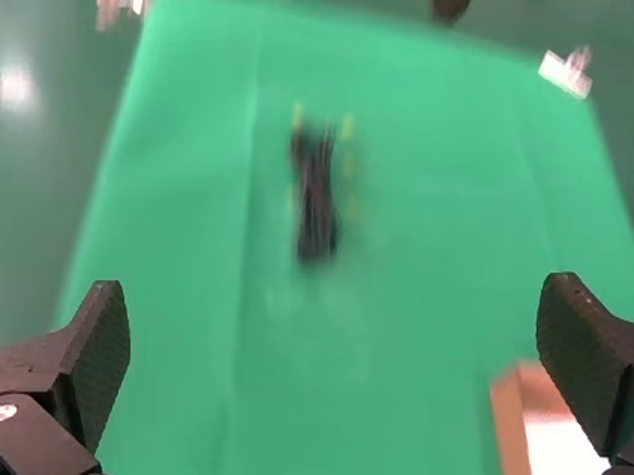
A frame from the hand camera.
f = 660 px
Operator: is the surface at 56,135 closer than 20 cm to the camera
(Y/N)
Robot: N.
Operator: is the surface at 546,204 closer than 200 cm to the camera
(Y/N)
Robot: Y.
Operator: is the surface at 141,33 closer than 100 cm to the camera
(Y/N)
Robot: Y.
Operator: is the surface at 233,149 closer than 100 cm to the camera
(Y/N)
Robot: Y.
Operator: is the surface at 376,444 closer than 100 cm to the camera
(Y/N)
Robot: Y.
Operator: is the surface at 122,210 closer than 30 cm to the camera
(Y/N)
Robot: N.
